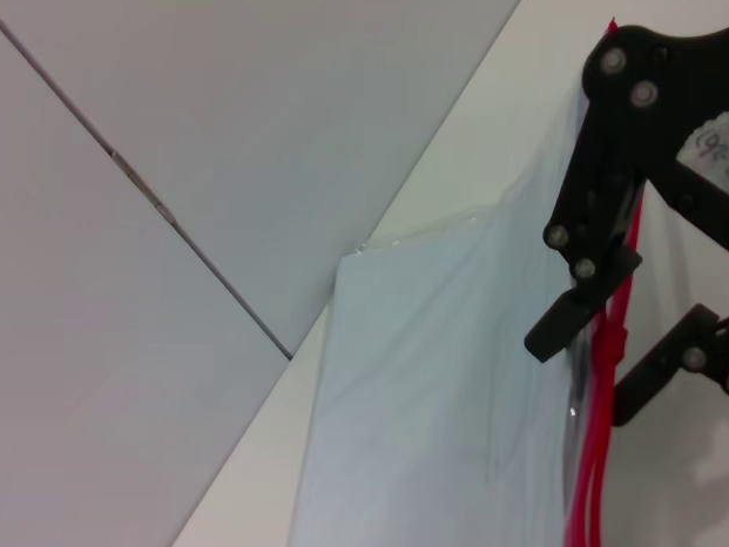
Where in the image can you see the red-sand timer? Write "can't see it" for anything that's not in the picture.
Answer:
can't see it
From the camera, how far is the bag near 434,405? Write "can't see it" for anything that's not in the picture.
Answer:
0.370 metres
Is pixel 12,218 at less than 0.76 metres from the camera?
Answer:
yes
